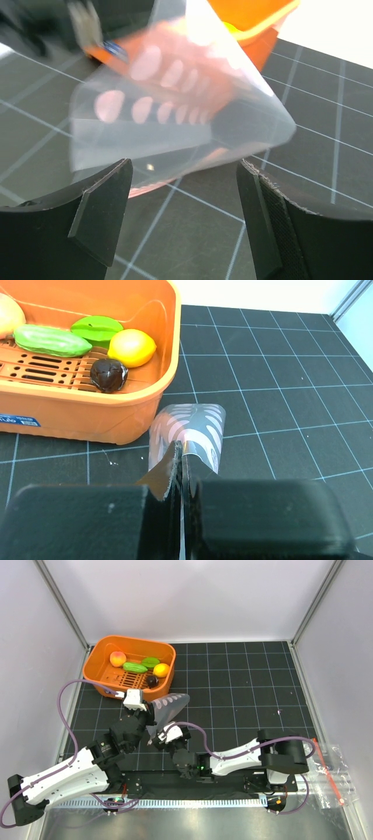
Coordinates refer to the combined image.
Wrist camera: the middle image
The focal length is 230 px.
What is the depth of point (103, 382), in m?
0.370
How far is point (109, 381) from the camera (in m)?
0.371
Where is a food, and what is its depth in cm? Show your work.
Location: (133, 347)
Edge pixels: (113, 337), (150, 358)
Apparent size = √((150 - 113)² + (358 - 337)²) = 43 px
Actual size ≈ 7.6 cm
Depth = focal length × actual size / apparent size = 230 × 7.6 / 43 = 40.7 cm
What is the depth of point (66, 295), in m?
0.411
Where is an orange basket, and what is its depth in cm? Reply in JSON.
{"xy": [87, 417], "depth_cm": 27.9}
